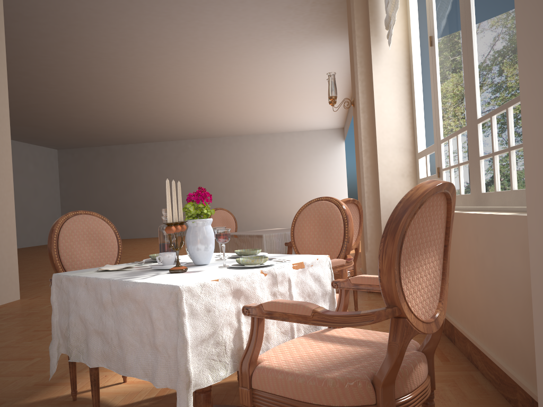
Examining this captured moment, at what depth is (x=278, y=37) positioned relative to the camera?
28.1 ft

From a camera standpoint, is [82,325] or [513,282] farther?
[513,282]

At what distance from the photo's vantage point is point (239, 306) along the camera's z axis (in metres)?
1.49

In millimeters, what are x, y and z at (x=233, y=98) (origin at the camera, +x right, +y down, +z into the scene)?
(-1057, -3050, 12923)

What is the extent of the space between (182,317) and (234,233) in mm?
2914

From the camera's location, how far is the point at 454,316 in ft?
9.16

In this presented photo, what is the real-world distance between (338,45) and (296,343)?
855 centimetres

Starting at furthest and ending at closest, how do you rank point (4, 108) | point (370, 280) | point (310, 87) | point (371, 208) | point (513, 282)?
point (310, 87), point (4, 108), point (371, 208), point (513, 282), point (370, 280)

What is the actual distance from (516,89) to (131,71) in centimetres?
925

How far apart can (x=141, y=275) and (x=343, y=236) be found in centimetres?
119

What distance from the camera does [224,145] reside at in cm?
1946

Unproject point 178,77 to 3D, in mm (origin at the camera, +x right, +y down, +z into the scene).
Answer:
(-2115, -2992, 10686)

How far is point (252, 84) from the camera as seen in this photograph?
11635 millimetres

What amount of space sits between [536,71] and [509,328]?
4.73 ft

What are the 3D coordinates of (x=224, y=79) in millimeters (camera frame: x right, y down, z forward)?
(-1105, -3051, 11073)

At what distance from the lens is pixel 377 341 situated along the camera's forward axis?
1512 millimetres

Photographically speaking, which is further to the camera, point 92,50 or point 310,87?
point 310,87

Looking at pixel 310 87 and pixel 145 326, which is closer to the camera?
pixel 145 326

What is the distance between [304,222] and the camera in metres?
2.60

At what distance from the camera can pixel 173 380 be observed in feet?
4.43

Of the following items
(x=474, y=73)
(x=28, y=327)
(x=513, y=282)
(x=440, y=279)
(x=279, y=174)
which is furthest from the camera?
(x=279, y=174)

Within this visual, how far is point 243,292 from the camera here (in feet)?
4.93

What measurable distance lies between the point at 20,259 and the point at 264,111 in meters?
8.09
